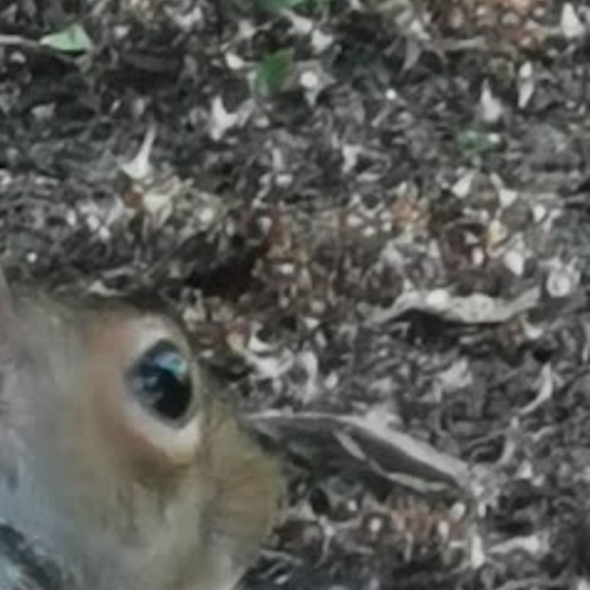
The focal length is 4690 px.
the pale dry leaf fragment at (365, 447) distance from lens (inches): 24.4
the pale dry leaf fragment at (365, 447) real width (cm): 0.8
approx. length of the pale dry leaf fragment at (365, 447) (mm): 30
